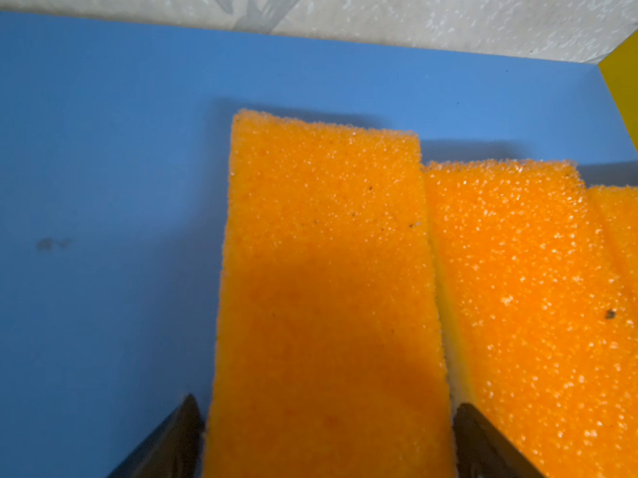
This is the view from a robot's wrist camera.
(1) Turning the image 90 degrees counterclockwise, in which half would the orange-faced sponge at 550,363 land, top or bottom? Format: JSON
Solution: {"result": "top"}
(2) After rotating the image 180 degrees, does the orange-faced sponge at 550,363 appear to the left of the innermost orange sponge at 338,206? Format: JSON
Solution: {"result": "yes"}
